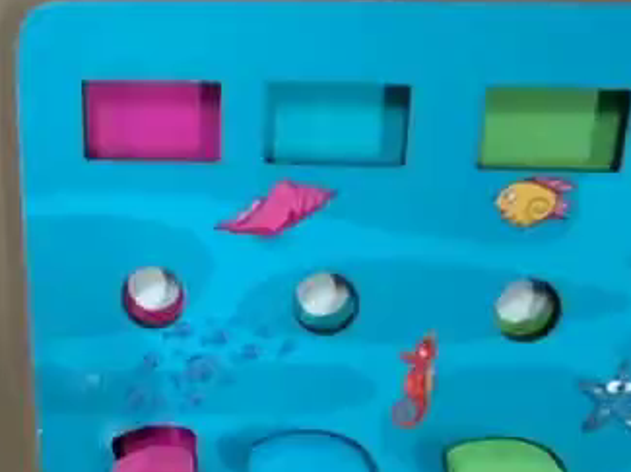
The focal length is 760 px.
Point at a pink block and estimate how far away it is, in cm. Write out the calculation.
Location: (134, 119)
Endpoints: (86, 121), (220, 121)
Apparent span = 220 - 86 = 134 px
Physical span: about 2.4 cm
Distance from the camera = focal length * physical span / apparent span = 760 * 2.4 / 134 = 13.6 cm
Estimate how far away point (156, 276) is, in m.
0.14
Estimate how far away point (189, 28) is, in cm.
12.9
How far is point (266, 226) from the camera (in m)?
0.14
